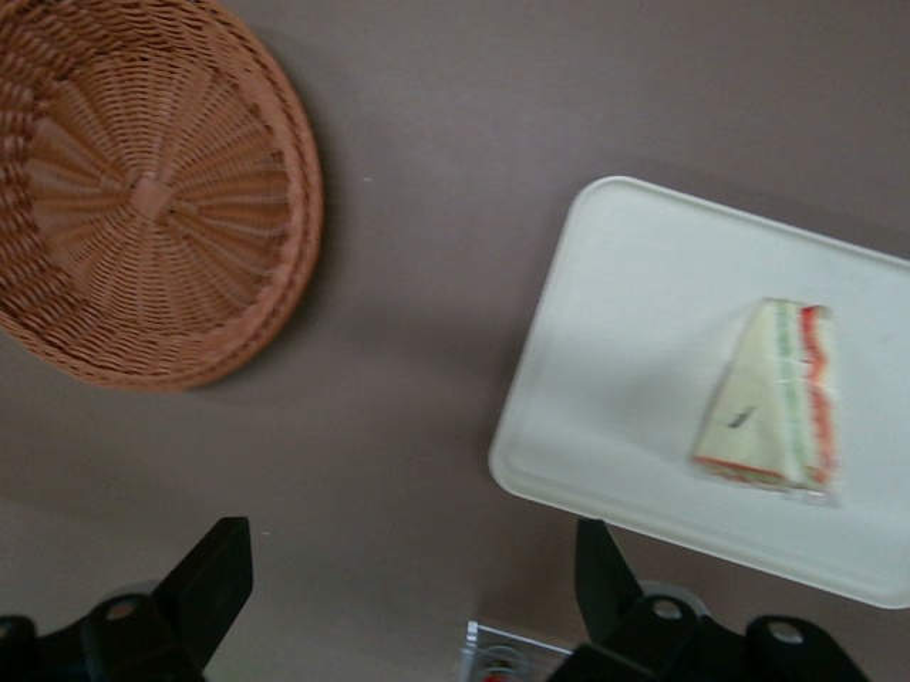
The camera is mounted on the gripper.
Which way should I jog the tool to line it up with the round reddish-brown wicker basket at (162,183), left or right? Going by the photo, left.
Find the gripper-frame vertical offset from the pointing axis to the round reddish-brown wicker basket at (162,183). You'd move 13.4 cm up.
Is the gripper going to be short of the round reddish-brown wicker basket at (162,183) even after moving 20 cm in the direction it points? yes
